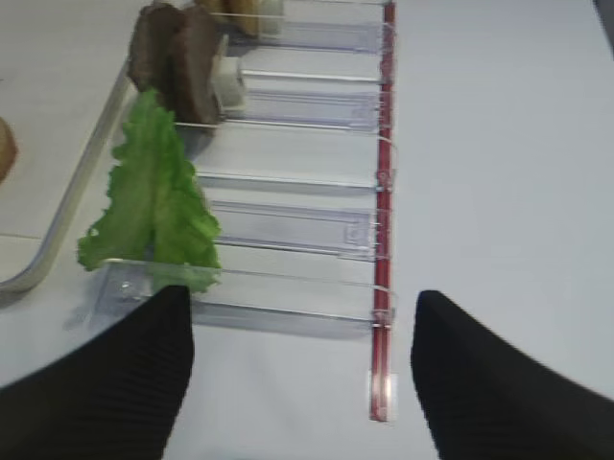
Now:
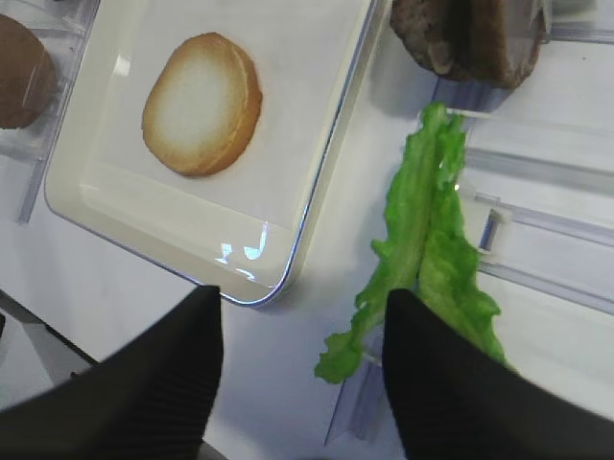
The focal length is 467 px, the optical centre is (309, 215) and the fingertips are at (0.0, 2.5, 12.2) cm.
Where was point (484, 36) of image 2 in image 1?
[180, 80]
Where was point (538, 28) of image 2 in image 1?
[214, 105]
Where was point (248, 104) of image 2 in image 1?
[4, 150]
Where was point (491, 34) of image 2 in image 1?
[184, 79]
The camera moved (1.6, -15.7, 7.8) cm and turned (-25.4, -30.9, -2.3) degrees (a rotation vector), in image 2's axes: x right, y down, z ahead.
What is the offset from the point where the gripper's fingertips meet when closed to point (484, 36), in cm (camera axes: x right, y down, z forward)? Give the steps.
Same point in image 1: (180, 80)
Lens distortion: small
Corrected for the turn = (180, 80) rotated by (25.4, 30.9, 2.3) degrees = (456, -205)
Parallax in y = -205 - 36 = -241 px
Pixels from centre = -205 - 215 = -420 px
Depth = (focal length * move down - pixels from centre * move ahead) / parallax = (467 * (-15.7) - (-420) * 7.8) / (-241) = (-7331.9 - (-3276)) / (-241) = -4055.9 / (-241) = 16.8 cm
Right of the camera = (x - centre x) * depth / focal length = (484 - 309) * 16.8 / 467 = 6.3 cm
Down from the camera = (y - centre y) * depth / focal length = (36 - 215) * 16.8 / 467 = -6.4 cm
Offset = (right, down, depth) - fingertips = (6.3, -6.4, 16.8) - (0.0, 2.5, 12.2) = (6.3, -8.9, 4.6) cm
Between the fingers? no
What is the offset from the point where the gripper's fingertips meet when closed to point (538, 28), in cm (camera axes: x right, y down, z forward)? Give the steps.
Same point in image 1: (214, 105)
Lens distortion: small
Corrected for the turn = (214, 105) rotated by (25.4, 30.9, 2.3) degrees = (499, -176)
Parallax in y = -176 - 28 = -204 px
Pixels from centre = -176 - 215 = -391 px
Depth = (focal length * move down - pixels from centre * move ahead) / parallax = (467 * (-15.7) - (-391) * 7.8) / (-204) = (-7331.9 - (-3049.8)) / (-204) = -4282.1 / (-204) = 21.0 cm
Right of the camera = (x - centre x) * depth / focal length = (538 - 309) * 21.0 / 467 = 10.3 cm
Down from the camera = (y - centre y) * depth / focal length = (28 - 215) * 21.0 / 467 = -8.4 cm
Offset = (right, down, depth) - fingertips = (10.3, -8.4, 21.0) - (0.0, 2.5, 12.2) = (10.3, -10.9, 8.8) cm
Between the fingers? no
